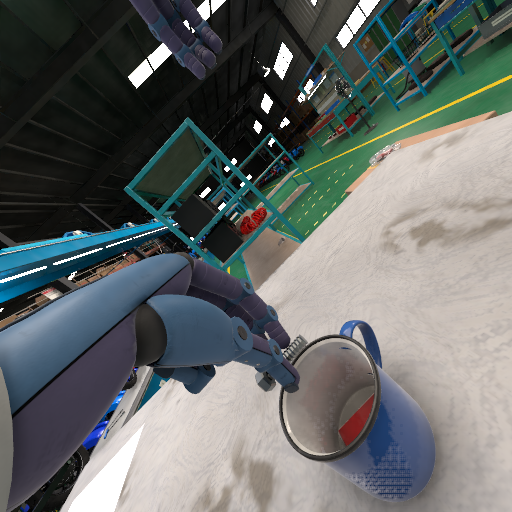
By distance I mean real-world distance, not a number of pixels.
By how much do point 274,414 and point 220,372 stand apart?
20.9 cm

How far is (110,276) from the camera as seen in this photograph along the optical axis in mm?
88

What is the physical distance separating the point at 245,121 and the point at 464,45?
31316mm

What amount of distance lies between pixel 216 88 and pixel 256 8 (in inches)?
201.07

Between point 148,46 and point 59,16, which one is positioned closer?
point 59,16

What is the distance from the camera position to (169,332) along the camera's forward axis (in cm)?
8.0

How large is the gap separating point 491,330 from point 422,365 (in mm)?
60

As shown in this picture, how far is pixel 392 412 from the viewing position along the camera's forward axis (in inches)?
5.56

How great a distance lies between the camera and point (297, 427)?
6.91 inches

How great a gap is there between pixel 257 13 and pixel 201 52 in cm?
1846.6

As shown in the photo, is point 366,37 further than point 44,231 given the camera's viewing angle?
No

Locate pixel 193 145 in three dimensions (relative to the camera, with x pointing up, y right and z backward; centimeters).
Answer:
(93.3, -52.8, -185.1)

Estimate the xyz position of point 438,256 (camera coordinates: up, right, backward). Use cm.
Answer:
(-0.1, 22.1, -26.6)

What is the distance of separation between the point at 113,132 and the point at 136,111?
1.657 meters

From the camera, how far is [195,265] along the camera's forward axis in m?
0.137

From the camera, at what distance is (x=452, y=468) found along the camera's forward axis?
14.6 centimetres

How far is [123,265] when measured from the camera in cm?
1254.8

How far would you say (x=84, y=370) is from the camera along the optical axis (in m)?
0.056

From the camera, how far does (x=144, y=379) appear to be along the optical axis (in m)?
2.462

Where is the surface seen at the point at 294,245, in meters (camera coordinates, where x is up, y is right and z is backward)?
(0.093, 0.343, -1.951)

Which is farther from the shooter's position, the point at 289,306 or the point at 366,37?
the point at 366,37

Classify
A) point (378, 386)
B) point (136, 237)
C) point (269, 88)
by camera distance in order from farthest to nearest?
point (269, 88)
point (136, 237)
point (378, 386)

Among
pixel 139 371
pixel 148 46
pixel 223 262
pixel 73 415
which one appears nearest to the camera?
pixel 73 415
